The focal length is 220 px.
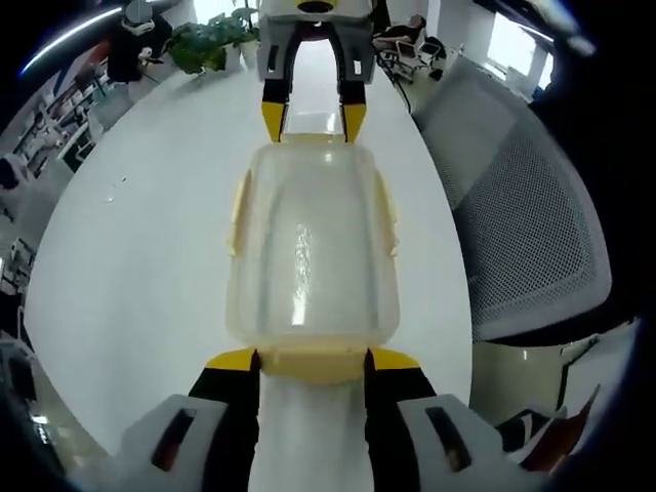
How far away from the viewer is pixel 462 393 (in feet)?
0.483

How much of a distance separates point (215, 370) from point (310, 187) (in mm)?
147

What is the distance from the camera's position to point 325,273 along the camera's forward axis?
0.162 metres

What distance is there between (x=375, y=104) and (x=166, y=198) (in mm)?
439

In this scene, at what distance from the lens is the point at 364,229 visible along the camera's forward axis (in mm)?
167

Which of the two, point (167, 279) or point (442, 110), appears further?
point (442, 110)

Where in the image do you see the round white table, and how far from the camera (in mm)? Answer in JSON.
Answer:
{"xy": [144, 256], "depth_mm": 224}

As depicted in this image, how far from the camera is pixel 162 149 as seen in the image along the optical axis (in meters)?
0.339

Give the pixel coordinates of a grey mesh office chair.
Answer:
(533, 205)

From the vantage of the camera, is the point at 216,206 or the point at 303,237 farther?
the point at 216,206

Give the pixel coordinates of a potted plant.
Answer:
[205,41]

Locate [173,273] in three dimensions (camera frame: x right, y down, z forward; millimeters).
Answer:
(-173, 30, 214)

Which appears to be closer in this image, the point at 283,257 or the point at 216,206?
the point at 283,257

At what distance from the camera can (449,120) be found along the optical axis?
0.297 metres

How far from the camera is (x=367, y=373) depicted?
9.0 centimetres

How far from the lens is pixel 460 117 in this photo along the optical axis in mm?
268

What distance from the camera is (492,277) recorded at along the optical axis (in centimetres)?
18.7

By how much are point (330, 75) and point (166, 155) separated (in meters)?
0.477

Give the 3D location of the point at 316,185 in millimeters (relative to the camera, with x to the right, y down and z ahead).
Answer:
(-3, -52, 174)

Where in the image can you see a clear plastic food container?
(308, 246)

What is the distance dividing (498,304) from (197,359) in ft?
1.049
